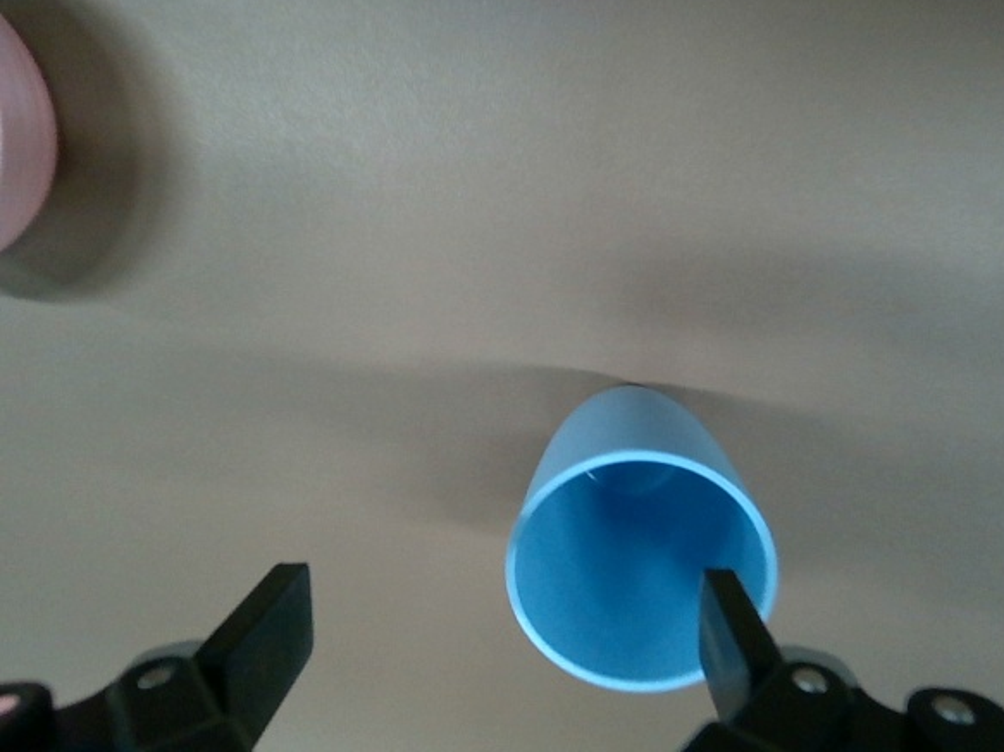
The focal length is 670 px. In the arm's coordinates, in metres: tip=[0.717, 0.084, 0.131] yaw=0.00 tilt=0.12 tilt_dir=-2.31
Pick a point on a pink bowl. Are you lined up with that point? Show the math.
Pink bowl: pixel (28, 128)
Where the gripper would land: (526, 523)
Gap right in the image ≈ -0.188 m
Gap up in the image ≈ 0.121 m
Image right, in the arm's axes = (cos(yaw), sin(yaw)) = (cos(0.00), sin(0.00)) = (1.000, 0.000)
Image up, in the arm's axes = (-sin(yaw), cos(yaw)) = (0.000, 1.000)
Move = gap right × image right + gap up × image up = -0.188 × (1.000, 0.000) + 0.121 × (0.000, 1.000) = (-0.188, 0.121) m
New position = tip + move = (0.717, 0.084) + (-0.188, 0.121) = (0.529, 0.205) m
Length of the move = √((-0.188)² + 0.121²) = 0.224 m
Lined up (within 0.02 m)? 0.224 ≥ 0.02, so no
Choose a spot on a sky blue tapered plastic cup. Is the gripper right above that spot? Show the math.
Sky blue tapered plastic cup: pixel (638, 503)
Where the gripper would land: (526, 523)
Gap right in the image ≈ 0.038 m
Gap up in the image ≈ -0.038 m (as if seen from straight overhead; perspective puts the point's pixel above the landing spot)
Image right, in the arm's axes = (cos(yaw), sin(yaw)) = (cos(0.00), sin(0.00)) = (1.000, 0.000)
Image up, in the arm's axes = (-sin(yaw), cos(yaw)) = (0.000, 1.000)
Move = gap right × image right + gap up × image up = 0.038 × (1.000, 0.000) + (-0.038) × (0.000, 1.000) = (0.038, -0.038) m
New position = tip + move = (0.717, 0.084) + (0.038, -0.038) = (0.755, 0.046) m
Length of the move = √(0.038² + (-0.038)²) = 0.054 m
Lined up (within 0.02 m)? 0.054 ≥ 0.02, so no
